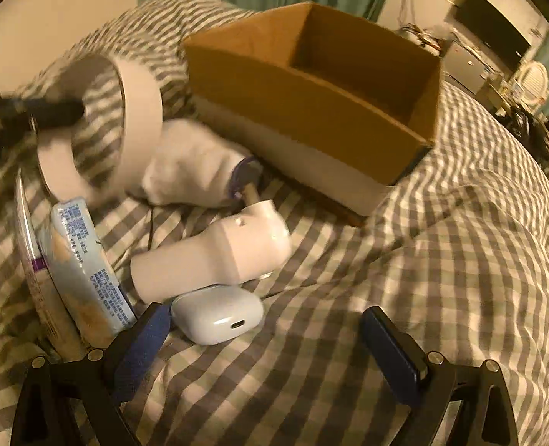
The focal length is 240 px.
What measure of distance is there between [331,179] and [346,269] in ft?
0.215

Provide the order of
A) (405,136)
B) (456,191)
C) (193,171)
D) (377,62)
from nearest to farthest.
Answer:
(405,136) → (193,171) → (456,191) → (377,62)

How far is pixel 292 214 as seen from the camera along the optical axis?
0.616 ft

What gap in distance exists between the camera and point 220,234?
14.1 cm

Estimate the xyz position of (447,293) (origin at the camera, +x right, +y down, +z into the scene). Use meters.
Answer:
(0.104, 0.040, 0.109)

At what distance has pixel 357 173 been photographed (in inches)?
5.61

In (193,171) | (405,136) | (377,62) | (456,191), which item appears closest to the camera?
(405,136)

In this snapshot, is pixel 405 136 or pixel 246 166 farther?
pixel 246 166

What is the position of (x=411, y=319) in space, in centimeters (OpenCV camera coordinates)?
(7.4, 5.0, 10.3)

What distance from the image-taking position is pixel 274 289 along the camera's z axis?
157 millimetres

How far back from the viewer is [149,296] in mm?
133

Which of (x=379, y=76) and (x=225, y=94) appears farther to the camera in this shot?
(x=379, y=76)

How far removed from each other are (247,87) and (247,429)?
0.190 metres

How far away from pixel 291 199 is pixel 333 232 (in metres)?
0.043

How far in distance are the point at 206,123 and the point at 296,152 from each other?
9.9 cm

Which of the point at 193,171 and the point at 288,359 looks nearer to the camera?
the point at 288,359

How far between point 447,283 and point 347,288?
0.067 m

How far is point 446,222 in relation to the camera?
0.162 meters

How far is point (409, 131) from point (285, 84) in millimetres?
72

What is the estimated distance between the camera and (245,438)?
7.0cm

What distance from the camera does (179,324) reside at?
0.126 metres

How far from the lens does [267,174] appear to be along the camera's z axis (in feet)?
0.659

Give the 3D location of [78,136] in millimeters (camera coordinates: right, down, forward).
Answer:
(-158, -74, 134)
